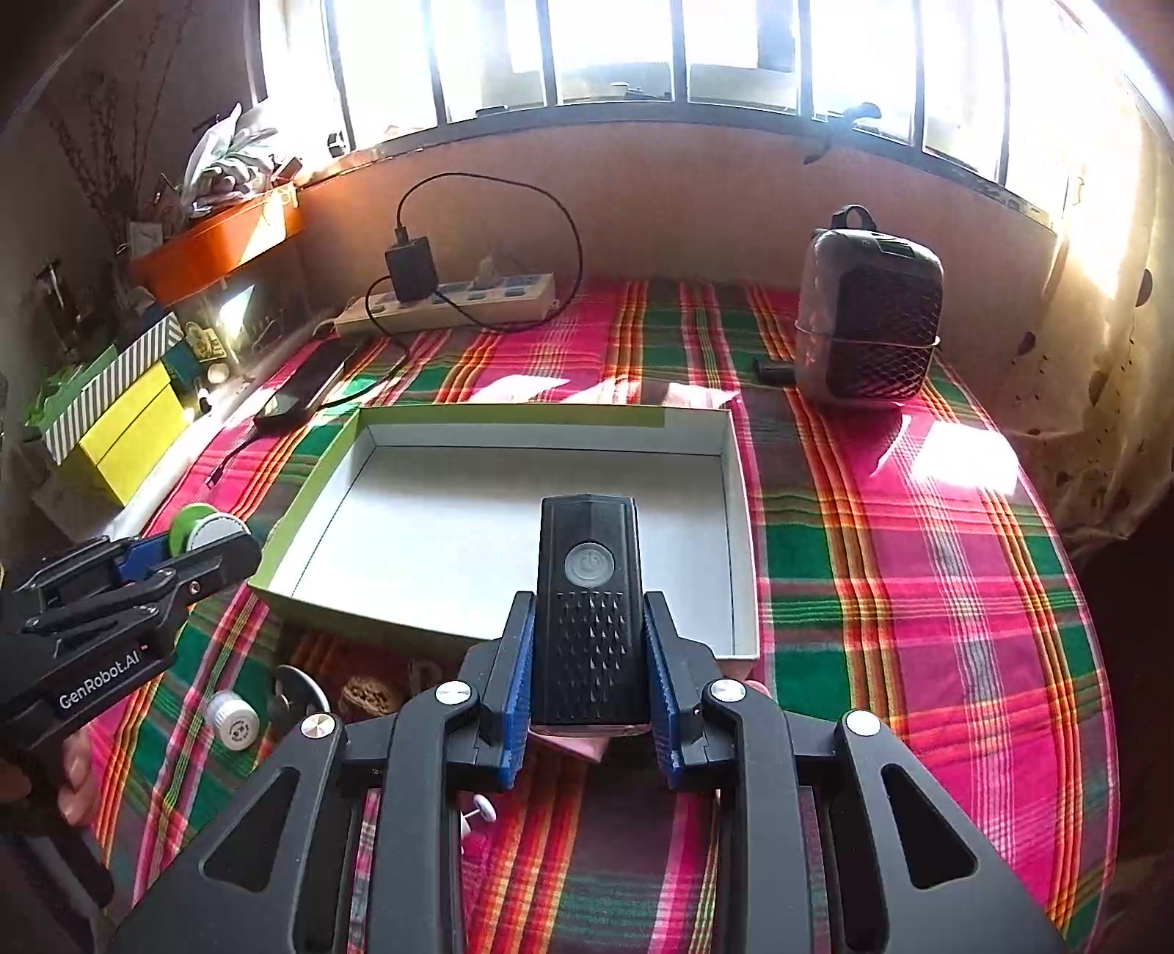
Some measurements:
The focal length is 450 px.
**Question:** Using the box @ 405,541 as the anchor, say whether the black grater-like block @ 588,614 is right or left of it in the image.
**Answer:** right

**Question:** width of the black grater-like block @ 588,614 more than 0.065 m? Return a boolean.
**Answer:** false

**Question:** So to get the black grater-like block @ 588,614 to the box @ 405,541, are we moving it closer to the camera or farther from the camera?
**Answer:** farther

